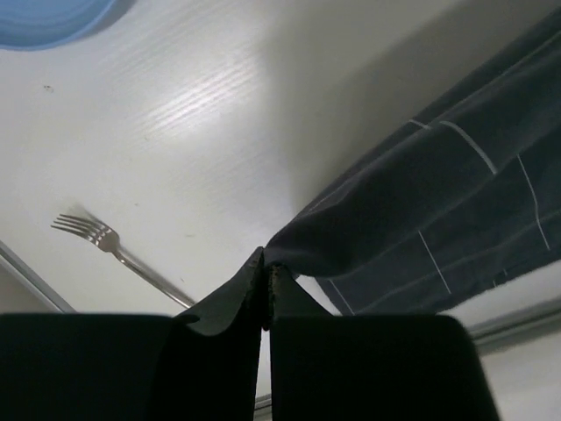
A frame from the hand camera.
Depth to the spot at (192, 271), please. (in centimeters) Tell me briefly.
Answer: The depth of the spot at (192, 271) is 35.6 cm.
Say the depth of the spot at (211, 96). (in centimeters) Tell me briefly.
Answer: Looking through the camera, the spot at (211, 96) is about 27.3 cm away.
Is it the case that the spot at (1, 244) is closer to the camera than the spot at (351, 116)? Answer yes or no.
Answer: No
How far does the spot at (1, 244) sit from the spot at (132, 296)? (in centimeters) Tell me briefly.
Answer: Between the spot at (132, 296) and the spot at (1, 244), the distance is 14.0 cm.
Say the depth of the spot at (364, 309). (in centimeters) Tell me briefly.
Answer: Along the camera's viewing axis, the spot at (364, 309) is 34.1 cm out.
Depth of the spot at (132, 296) from the viewer? (in centimeters) Tell me briefly.
Answer: In camera coordinates, the spot at (132, 296) has a depth of 37.5 cm.
Let me check the distance from the spot at (211, 96) to the spot at (103, 263). (in centimeters) Tell me briefly.
Answer: Between the spot at (211, 96) and the spot at (103, 263), the distance is 21.1 cm.
